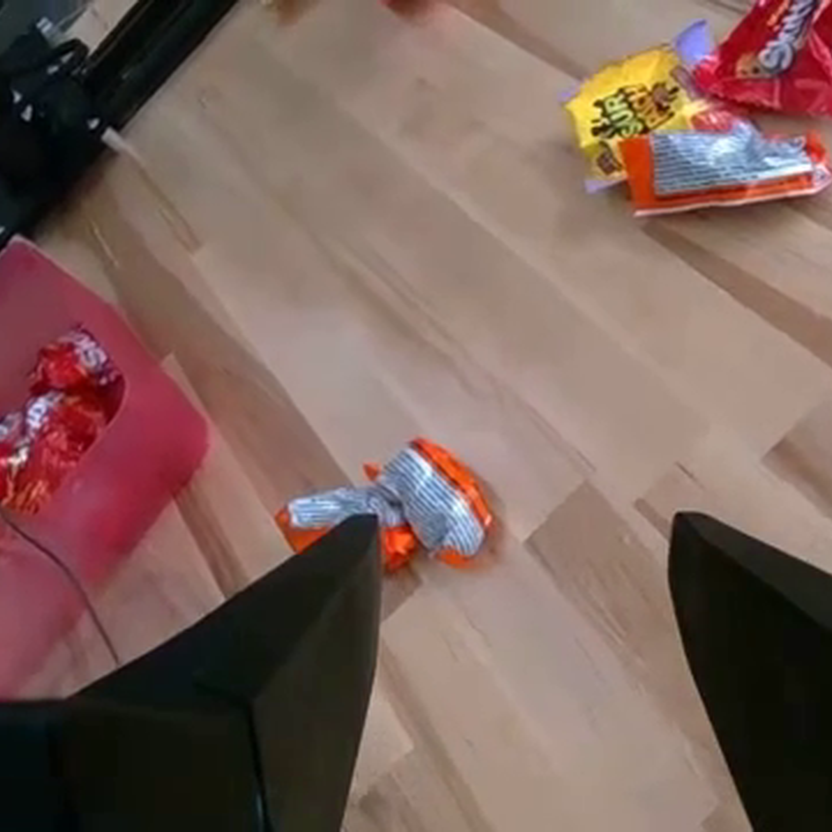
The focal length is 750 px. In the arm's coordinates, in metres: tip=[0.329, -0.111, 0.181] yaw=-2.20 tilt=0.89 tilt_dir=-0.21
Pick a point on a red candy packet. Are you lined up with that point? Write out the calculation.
Red candy packet: at (770, 70)
Going straight down, the gripper lands at: (743, 669)
Offset right in the picture ≈ 0.052 m
Offset up in the picture ≈ 0.237 m
Picture right, in the arm's axes = (cos(yaw), sin(yaw)) = (cos(-2.20), sin(-2.20)) = (-0.589, -0.808)
Picture up, in the arm's axes = (-sin(yaw), cos(yaw)) = (0.808, -0.589)
Move = offset right · picture right + offset up · picture up = 0.052 · (-0.589, -0.808) + 0.237 · (0.808, -0.589) = (0.161, -0.182) m
Goal = tip + move = (0.329, -0.111) + (0.161, -0.182) = (0.490, -0.293) m
Distance to move = √(0.161² + (-0.182)²) = 0.243 m
Lined up (within 0.02 m)? 0.243 ≥ 0.02, so no
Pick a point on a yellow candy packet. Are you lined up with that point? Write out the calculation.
Yellow candy packet: at (639, 100)
Going straight down, the gripper lands at: (743, 669)
Offset right in the picture ≈ -0.005 m
Offset up in the picture ≈ 0.252 m
Picture right, in the arm's axes = (cos(yaw), sin(yaw)) = (cos(-2.20), sin(-2.20)) = (-0.589, -0.808)
Picture up, in the arm's axes = (-sin(yaw), cos(yaw)) = (0.808, -0.589)
Move = offset right · picture right + offset up · picture up = -0.005 · (-0.589, -0.808) + 0.252 · (0.808, -0.589) = (0.207, -0.144) m
Goal = tip + move = (0.329, -0.111) + (0.207, -0.144) = (0.536, -0.255) m
Distance to move = √(0.207² + (-0.144)²) = 0.252 m
Lined up (within 0.02 m)? 0.252 ≥ 0.02, so no
